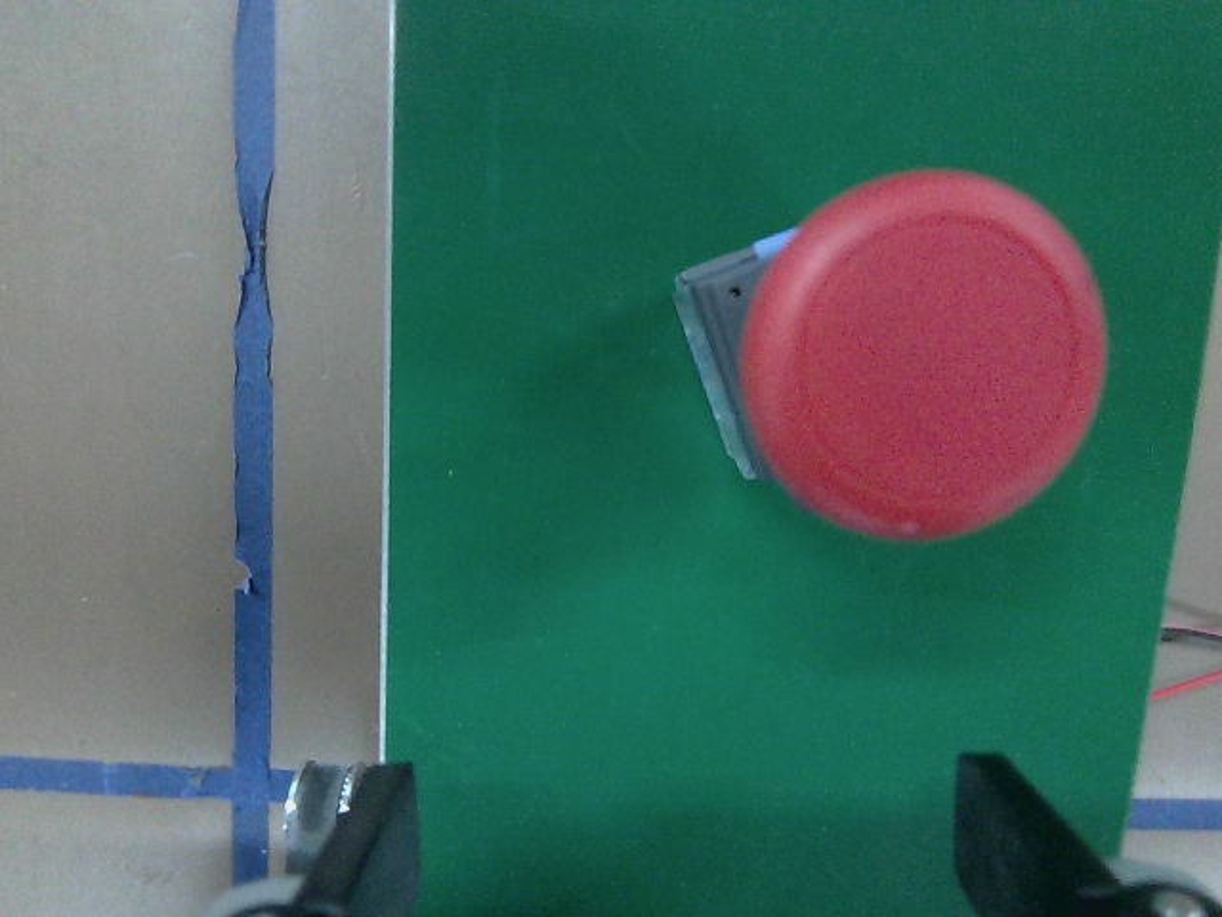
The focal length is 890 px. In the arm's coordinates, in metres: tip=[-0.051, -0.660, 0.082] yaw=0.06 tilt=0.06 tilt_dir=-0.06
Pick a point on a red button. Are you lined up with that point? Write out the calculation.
Red button: at (927, 339)
Spot straight below the gripper: (672, 748)
Offset right in the image: about 0.030 m
Offset up in the image: about 0.077 m
Image right, in the arm's axes = (cos(yaw), sin(yaw)) = (cos(0.06), sin(0.06)) = (0.998, 0.060)
Image up, in the arm's axes = (-sin(yaw), cos(yaw)) = (-0.060, 0.998)
Move = offset right * image right + offset up * image up = 0.030 * (0.998, 0.060) + 0.077 * (-0.060, 0.998) = (0.025, 0.079) m
Goal = tip + move = (-0.051, -0.660) + (0.025, 0.079) = (-0.026, -0.581) m
Distance to move = sqrt(0.025^2 + 0.079^2) = 0.083 m
Lined up (within 0.02 m)? 0.083 >= 0.02, so no
